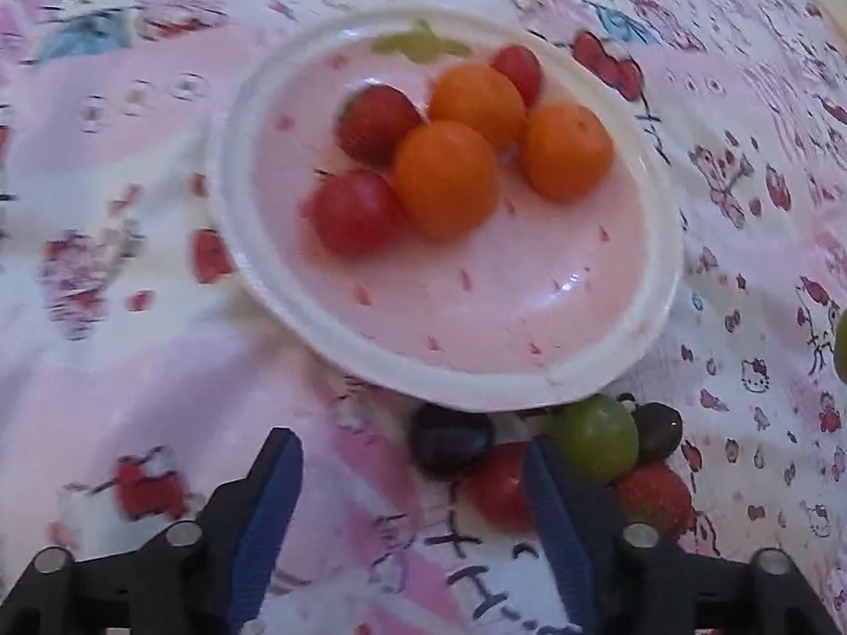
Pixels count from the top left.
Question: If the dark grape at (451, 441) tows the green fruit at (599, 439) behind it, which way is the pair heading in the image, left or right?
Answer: left

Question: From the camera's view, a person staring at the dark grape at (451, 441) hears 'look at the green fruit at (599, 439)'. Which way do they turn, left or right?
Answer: right

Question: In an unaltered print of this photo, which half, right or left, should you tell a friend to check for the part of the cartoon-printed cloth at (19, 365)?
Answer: left

